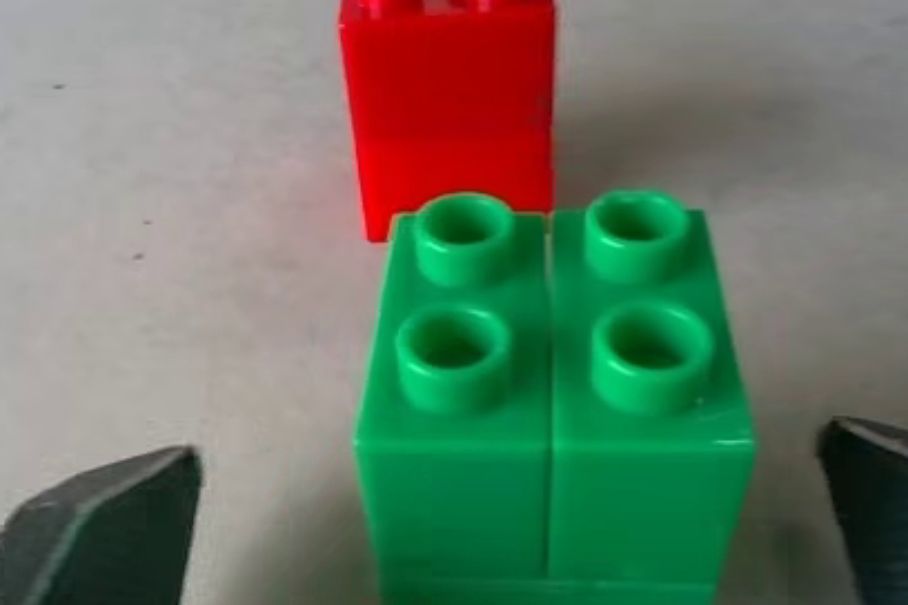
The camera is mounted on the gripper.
Prompt: Order the small red plastic studded brick near (448,16) and the green cube near (455,423) by distance to the camera: which is closest?
Response: Looks like the green cube.

